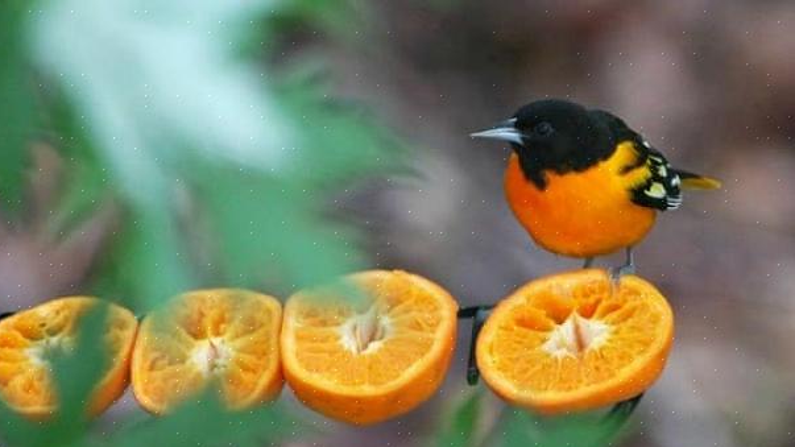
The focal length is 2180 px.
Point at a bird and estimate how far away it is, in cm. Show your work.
Pixel: (587, 181)
Endpoints: (473, 133), (671, 210)
Apparent span = sqrt((671 - 473)**2 + (210 - 133)**2) = 212 px
Actual span ~ 7.6 cm
Depth = focal length * actual span / apparent span = 2180 * 7.6 / 212 = 78.2 cm
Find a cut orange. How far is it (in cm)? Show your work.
Pixel: (575, 342)
Endpoints: (477, 360), (671, 323)
Apparent span = sqrt((671 - 477)**2 + (360 - 323)**2) = 197 px
Actual span ~ 6.5 cm
Depth = focal length * actual span / apparent span = 2180 * 6.5 / 197 = 71.9 cm
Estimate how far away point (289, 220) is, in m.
0.410
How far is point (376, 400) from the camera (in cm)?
70.0
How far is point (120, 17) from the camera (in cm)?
41.7
